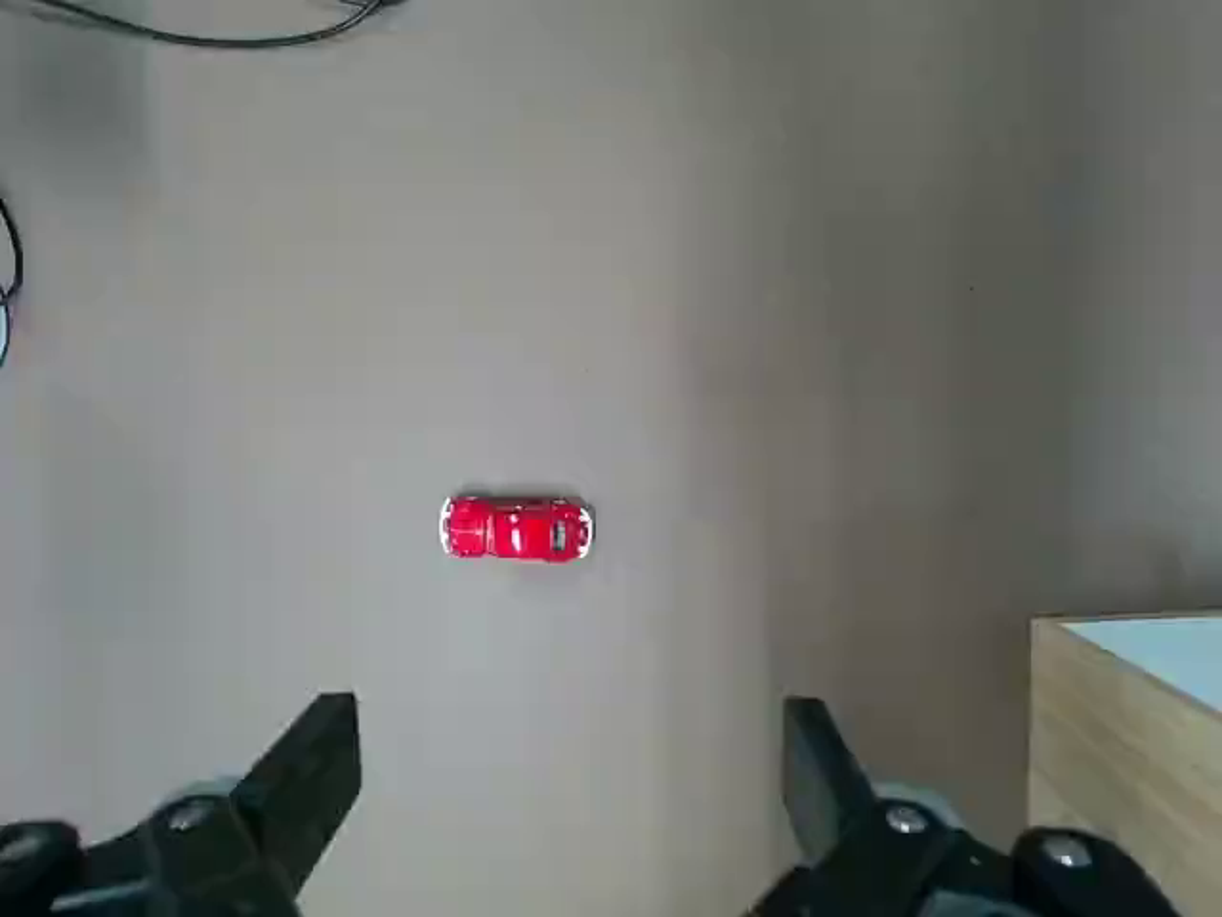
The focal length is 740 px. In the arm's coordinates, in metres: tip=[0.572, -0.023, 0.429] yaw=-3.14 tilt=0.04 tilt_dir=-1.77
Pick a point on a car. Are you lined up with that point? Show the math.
Car: pixel (516, 532)
Spot straight below the gripper: (608, 485)
Error right in the image ~ -0.070 m
Error up in the image ~ -0.033 m
Image right, in the arm's axes = (cos(yaw), sin(yaw)) = (cos(-3.14), sin(-3.14)) = (-1.000, -0.002)
Image up, in the arm's axes = (-sin(yaw), cos(yaw)) = (0.002, -1.000)
Move = error right * image right + error up * image up = -0.070 * (-1.000, -0.002) + (-0.033) * (0.002, -1.000) = (0.070, 0.033) m
Target = tip + move = (0.572, -0.023) + (0.070, 0.033) = (0.642, 0.010) m
Length of the move = sqrt(0.070**2 + 0.033**2) = 0.077 m
Lined up (within 0.02 m)? 0.077 >= 0.02, so no
